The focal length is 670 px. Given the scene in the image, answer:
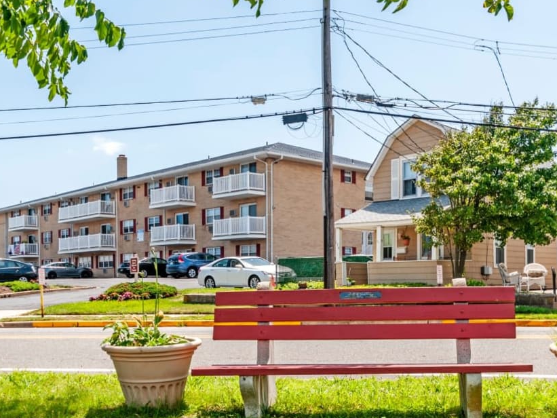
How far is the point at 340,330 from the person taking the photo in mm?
5162

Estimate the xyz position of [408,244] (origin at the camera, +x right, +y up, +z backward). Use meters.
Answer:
(5.23, -1.43, -27.05)

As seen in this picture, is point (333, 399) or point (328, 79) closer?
point (333, 399)

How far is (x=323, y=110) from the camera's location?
1816 cm

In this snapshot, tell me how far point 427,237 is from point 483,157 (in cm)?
616

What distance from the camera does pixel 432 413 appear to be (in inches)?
207

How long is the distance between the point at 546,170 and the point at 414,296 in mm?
17629

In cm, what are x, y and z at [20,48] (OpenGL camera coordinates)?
(-223, 138, -579)

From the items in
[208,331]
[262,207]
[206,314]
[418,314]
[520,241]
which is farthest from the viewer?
[262,207]

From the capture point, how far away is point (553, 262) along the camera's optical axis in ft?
94.4

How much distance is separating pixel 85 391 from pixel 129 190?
162 ft

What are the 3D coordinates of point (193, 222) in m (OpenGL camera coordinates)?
(-5.99, -0.93, -47.55)

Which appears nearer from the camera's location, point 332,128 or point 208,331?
point 208,331

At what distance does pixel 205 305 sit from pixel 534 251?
49.8 feet

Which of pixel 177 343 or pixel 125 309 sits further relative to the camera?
pixel 125 309

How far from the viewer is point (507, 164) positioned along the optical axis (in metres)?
20.1

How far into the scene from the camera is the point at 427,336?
5132mm

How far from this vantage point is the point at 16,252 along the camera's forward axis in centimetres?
6564

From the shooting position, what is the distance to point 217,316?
17.6ft

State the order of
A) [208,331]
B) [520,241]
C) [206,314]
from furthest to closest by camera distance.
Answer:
1. [520,241]
2. [206,314]
3. [208,331]

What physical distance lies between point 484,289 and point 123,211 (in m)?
51.5

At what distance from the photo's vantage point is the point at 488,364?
4.96m

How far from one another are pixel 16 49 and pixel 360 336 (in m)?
3.78
